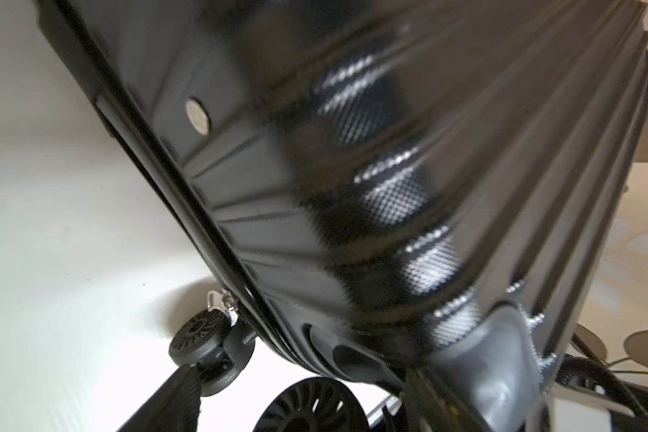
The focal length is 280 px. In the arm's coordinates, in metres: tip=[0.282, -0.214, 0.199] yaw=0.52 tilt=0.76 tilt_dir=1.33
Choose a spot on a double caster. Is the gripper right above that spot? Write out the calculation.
Double caster: at (212, 343)
Spot straight below the gripper: (190, 289)
Error right in the picture ≈ 0.007 m
Error up in the picture ≈ -0.030 m
Picture right, in the arm's axes = (cos(yaw), sin(yaw)) = (cos(0.52), sin(0.52)) = (0.868, 0.497)
Picture up, in the arm's axes = (-sin(yaw), cos(yaw)) = (-0.497, 0.868)
Move = error right · picture right + error up · picture up = 0.007 · (0.868, 0.497) + (-0.030) · (-0.497, 0.868) = (0.021, -0.023) m
New position = tip + move = (0.282, -0.214) + (0.021, -0.023) = (0.303, -0.237) m
Length of the move = √(0.021² + (-0.023)²) = 0.031 m
Lined up (within 0.02 m)? 0.031 ≥ 0.02, so no
